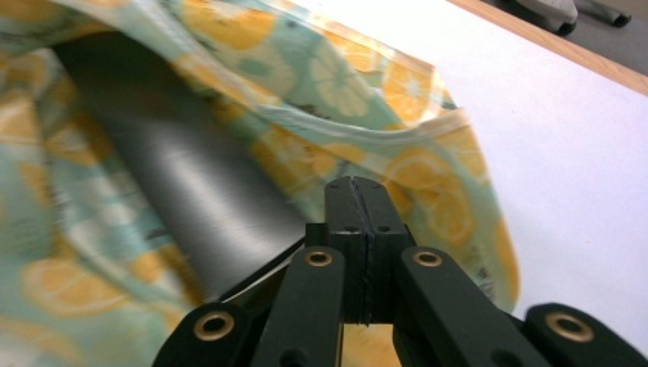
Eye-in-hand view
If I'm looking through this camera, how far away is the surface at (621, 80)? [centimetres] 31.2 centimetres
I want to know how far the surface at (589, 216) is from the camera. [centimetres] 21.5 centimetres
Estimate the camera's range to the surface at (171, 49). [centimetres] 16.2 centimetres
From the camera's point of view, is the surface at (22, 297) more than 20 centimetres away? Reply YES or NO. NO
In terms of distance from the camera, does the surface at (584, 142) exceed the surface at (236, 121)? Reply YES or NO. YES
Under 10 centimetres from the camera, the surface at (71, 28)? Reply YES or NO. NO
